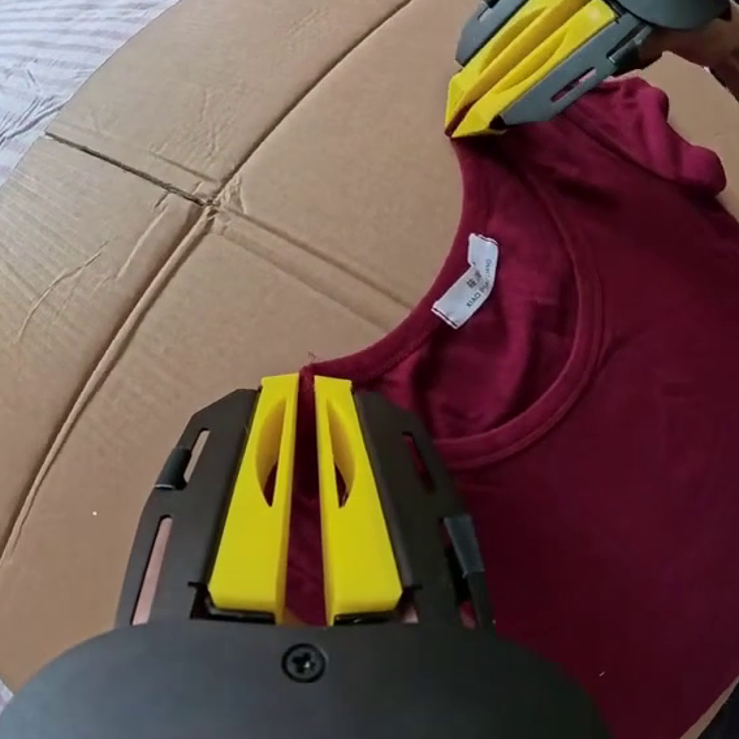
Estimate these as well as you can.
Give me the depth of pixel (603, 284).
Pixel (603, 284) sits about 224 mm away.
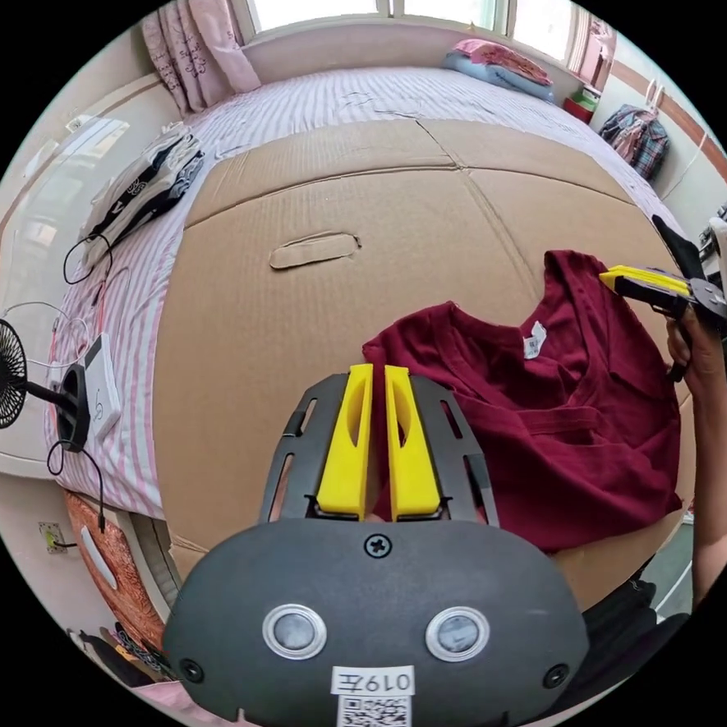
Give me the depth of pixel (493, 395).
Pixel (493, 395) sits about 191 mm away.
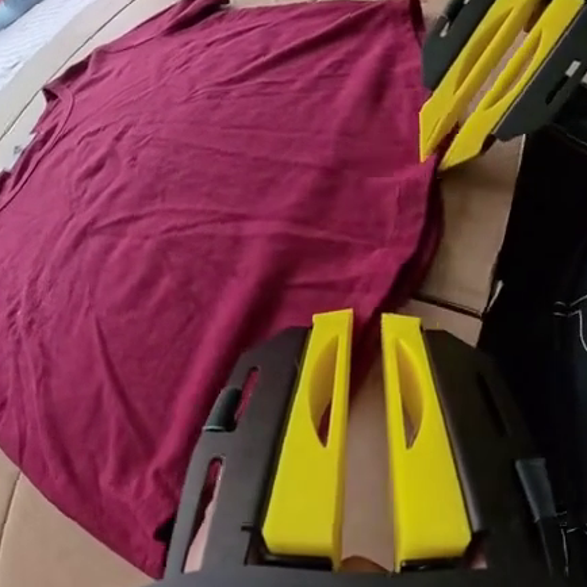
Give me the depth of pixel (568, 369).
Pixel (568, 369) sits about 197 mm away.
